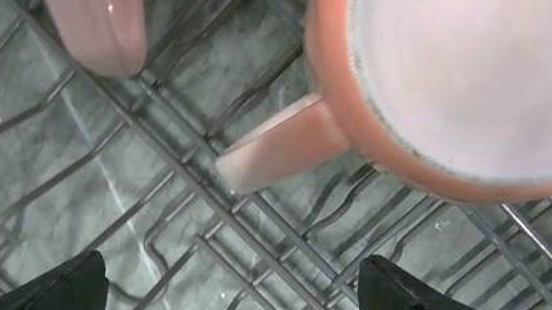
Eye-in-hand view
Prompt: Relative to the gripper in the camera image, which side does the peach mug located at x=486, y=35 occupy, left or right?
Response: right

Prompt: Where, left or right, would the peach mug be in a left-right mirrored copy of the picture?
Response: left

